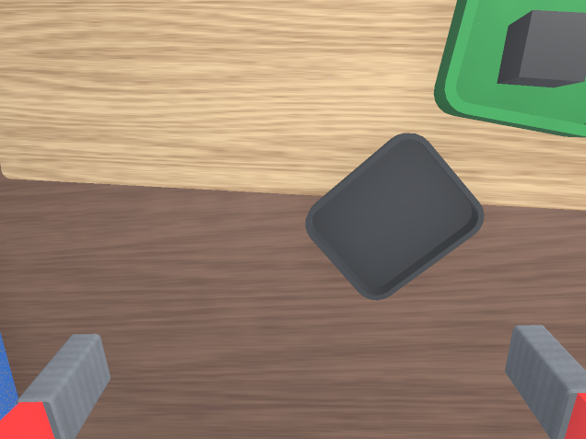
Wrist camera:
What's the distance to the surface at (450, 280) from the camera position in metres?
0.360 m
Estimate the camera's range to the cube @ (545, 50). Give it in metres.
0.269 m
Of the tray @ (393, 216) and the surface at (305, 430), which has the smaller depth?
the tray @ (393, 216)
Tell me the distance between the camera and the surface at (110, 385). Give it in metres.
0.438 m
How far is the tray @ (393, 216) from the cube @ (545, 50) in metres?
0.161 m
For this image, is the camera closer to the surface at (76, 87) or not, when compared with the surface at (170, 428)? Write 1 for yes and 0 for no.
1
